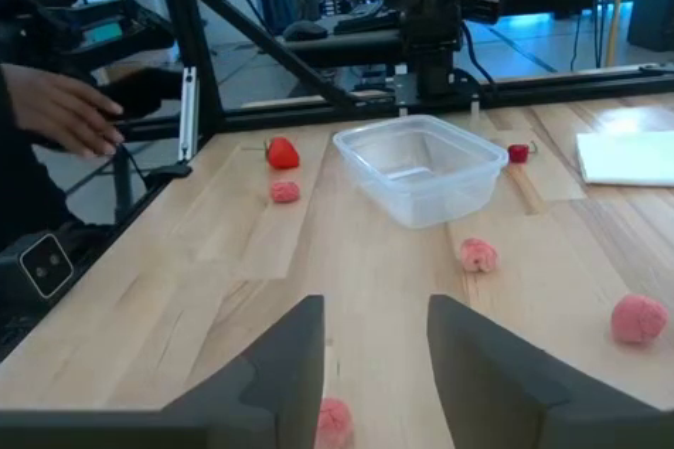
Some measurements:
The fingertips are 0.14 m off the table.
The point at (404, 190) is 0.05 m above the table.
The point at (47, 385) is 0.00 m above the table.
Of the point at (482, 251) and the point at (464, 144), the point at (482, 251) is lower.
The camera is 0.22 m above the table.
